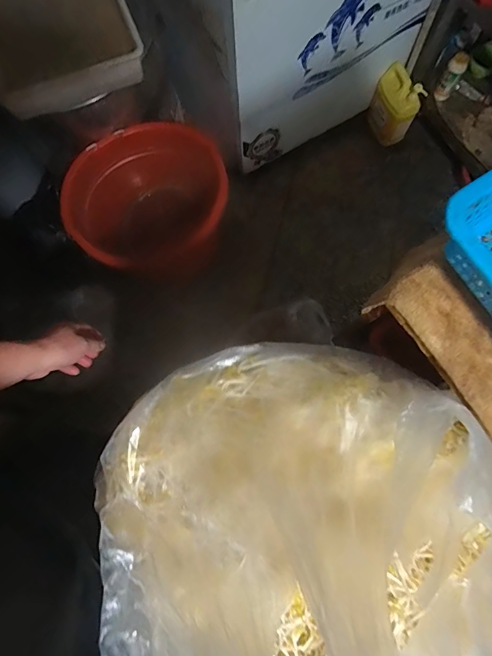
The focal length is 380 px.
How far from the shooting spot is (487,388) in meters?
0.33

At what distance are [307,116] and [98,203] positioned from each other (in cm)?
77.5

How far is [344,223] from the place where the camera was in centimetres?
152.7

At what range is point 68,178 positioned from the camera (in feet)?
3.50

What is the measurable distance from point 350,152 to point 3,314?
4.590 feet

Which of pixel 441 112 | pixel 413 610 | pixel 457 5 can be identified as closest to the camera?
pixel 413 610

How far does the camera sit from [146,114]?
113.9cm

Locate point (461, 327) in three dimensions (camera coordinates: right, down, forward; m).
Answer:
(0.194, -0.001, 0.341)

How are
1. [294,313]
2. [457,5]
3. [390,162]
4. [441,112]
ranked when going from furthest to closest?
[390,162] > [441,112] > [457,5] > [294,313]

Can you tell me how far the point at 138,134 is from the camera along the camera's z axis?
1083 mm

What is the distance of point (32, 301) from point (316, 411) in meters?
1.24

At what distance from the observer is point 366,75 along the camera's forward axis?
1.29m

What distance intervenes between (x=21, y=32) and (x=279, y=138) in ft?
2.65

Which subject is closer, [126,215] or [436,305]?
[436,305]

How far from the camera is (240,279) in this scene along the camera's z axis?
5.154 ft

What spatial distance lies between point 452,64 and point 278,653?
1580 mm

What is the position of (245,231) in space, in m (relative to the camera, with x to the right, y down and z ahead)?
(-0.001, -0.384, 1.502)

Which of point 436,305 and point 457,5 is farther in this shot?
point 457,5

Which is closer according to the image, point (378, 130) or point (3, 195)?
point (3, 195)

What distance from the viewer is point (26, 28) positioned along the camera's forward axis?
1.04 m

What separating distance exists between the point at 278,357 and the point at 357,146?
1.33m

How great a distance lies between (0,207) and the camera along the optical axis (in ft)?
4.17

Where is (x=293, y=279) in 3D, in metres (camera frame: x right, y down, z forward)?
(0.195, -0.198, 1.555)
